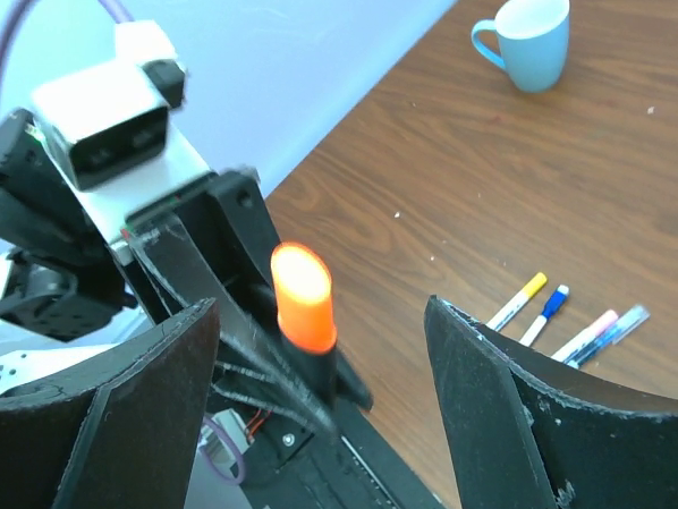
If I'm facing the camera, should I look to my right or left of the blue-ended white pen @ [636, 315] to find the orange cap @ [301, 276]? right
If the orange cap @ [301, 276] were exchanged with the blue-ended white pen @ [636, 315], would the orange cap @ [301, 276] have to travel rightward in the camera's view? yes
